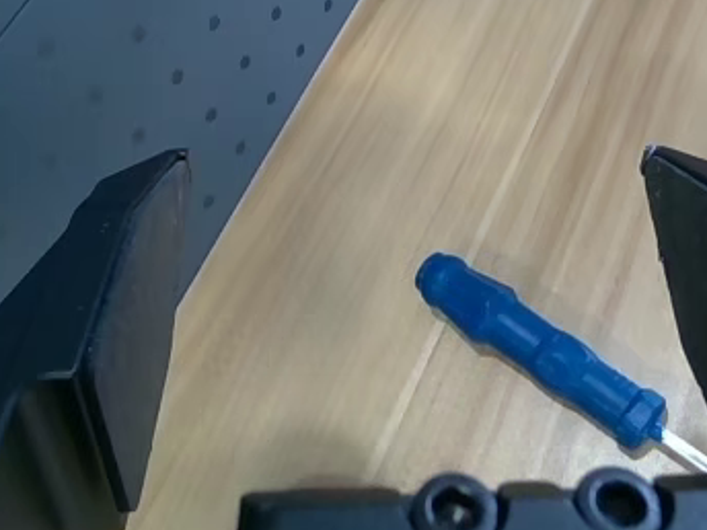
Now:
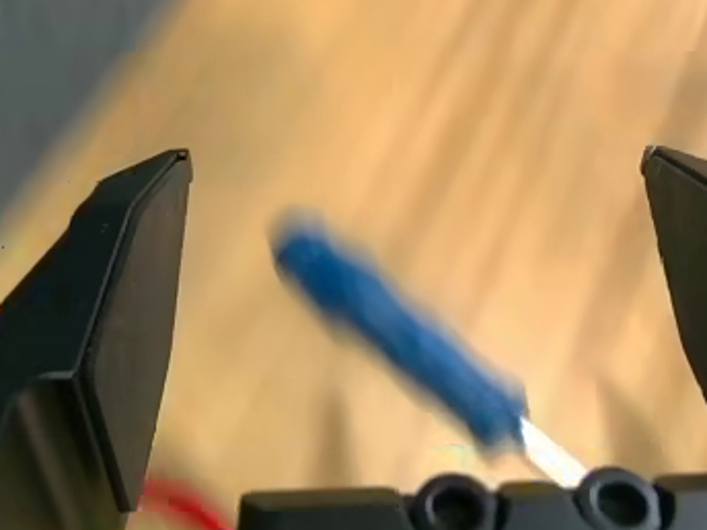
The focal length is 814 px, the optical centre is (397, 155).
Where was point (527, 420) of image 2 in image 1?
[671, 434]
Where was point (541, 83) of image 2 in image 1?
[649, 118]
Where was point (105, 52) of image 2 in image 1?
[254, 128]
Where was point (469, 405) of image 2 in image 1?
[609, 421]
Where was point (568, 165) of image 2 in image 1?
hidden
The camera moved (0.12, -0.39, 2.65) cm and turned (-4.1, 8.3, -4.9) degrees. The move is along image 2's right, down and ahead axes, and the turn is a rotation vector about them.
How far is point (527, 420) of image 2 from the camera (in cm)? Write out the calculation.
Match in image 1: (671, 434)
Lens distortion: small
With the camera's turn undone = (671, 434) rotated by (4.1, -8.3, 4.9) degrees = (520, 378)
Disparity in y = 378 - 420 = -42 px
Pixels from centre = 378 - 155 = 223 px
Depth = (focal length * move down - pixels from centre * move ahead) / disparity = (814 * (-0.39) - 223 * 2.65) / (-42) = (-317.46 - 590.95) / (-42) = -908.41 / (-42) = 21.6 cm
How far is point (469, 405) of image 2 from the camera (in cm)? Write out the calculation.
Match in image 1: (609, 421)
Lens distortion: small
With the camera's turn undone = (609, 421) rotated by (4.1, -8.3, 4.9) degrees = (464, 364)
Disparity in y = 364 - 405 = -41 px
Pixels from centre = 364 - 155 = 209 px
Depth = (focal length * move down - pixels from centre * move ahead) / disparity = (814 * (-0.39) - 209 * 2.65) / (-41) = (-317.46 - 553.85) / (-41) = -871.31 / (-41) = 21.3 cm
